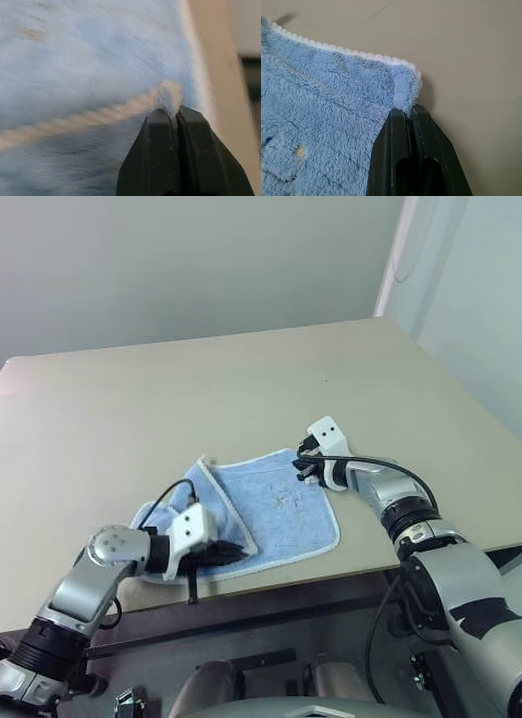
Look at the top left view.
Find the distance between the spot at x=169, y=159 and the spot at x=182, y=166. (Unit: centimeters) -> Roughly 1.0 cm in a straight line.
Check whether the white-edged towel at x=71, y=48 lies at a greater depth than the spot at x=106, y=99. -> Yes
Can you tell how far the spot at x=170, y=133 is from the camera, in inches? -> Estimated at 2.9 in.
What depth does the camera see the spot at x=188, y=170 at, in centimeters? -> I'd estimate 6.6 cm.
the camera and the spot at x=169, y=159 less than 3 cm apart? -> No
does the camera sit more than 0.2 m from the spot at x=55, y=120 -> No
